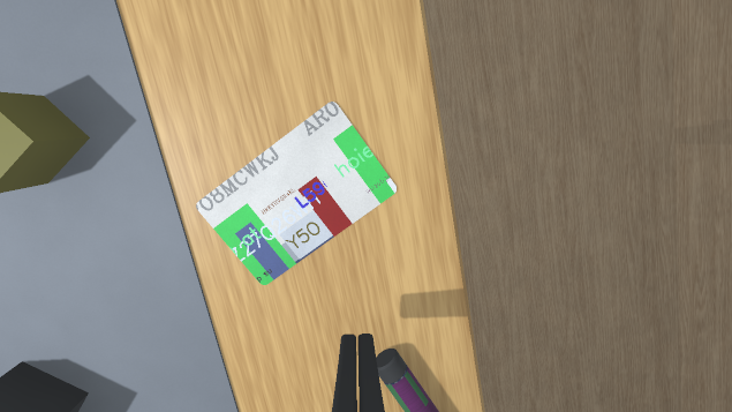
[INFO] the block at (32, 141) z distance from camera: 150 mm
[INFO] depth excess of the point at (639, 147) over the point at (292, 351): 803 mm
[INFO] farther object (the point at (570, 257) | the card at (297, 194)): The point at (570, 257)
